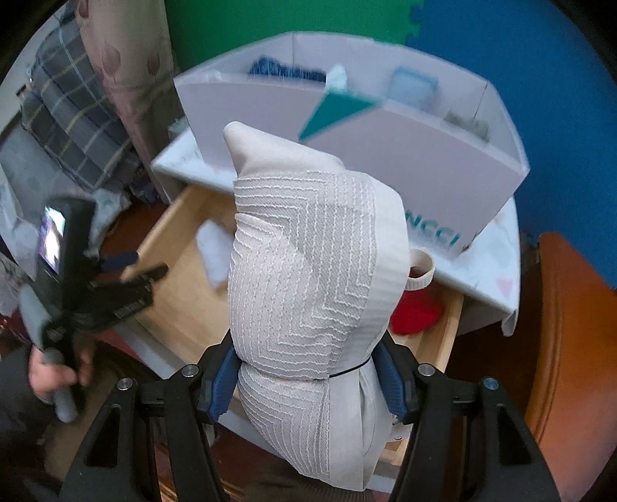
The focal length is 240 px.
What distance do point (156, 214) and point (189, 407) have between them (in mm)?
940

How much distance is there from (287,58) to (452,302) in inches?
17.01

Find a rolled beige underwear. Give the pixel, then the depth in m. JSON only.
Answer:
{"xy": [312, 270], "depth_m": 0.070}

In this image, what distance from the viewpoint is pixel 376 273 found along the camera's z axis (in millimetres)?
66

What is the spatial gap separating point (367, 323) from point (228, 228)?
1.098ft

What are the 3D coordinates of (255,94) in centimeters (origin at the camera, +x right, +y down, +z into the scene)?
(-3.8, -11.9, 13.6)

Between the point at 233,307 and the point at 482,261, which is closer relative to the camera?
the point at 233,307

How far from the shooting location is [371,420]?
7.8 cm

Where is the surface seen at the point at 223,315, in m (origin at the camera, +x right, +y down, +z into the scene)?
(-0.116, 0.073, 0.305)

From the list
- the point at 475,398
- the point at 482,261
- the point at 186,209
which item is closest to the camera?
the point at 475,398

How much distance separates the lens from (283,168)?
0.234 feet

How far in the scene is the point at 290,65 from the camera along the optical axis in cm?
28.5

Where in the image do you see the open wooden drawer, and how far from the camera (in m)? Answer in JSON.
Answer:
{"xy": [177, 286], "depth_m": 0.319}

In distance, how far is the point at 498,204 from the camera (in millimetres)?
127

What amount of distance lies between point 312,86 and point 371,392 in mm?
171

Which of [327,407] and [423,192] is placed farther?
[423,192]

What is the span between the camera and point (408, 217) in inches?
7.40

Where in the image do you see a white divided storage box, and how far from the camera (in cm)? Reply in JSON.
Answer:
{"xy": [424, 155], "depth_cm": 13.1}

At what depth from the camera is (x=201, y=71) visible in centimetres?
18.6

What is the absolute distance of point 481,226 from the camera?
15.2cm
